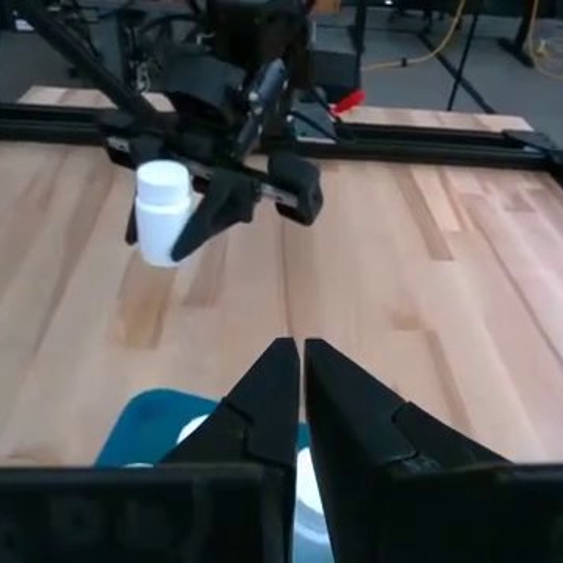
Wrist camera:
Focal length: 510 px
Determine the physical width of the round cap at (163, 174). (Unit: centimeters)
About 4 centimeters across.

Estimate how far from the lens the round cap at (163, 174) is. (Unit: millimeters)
The camera is 354 millimeters from the round cap at (163, 174).

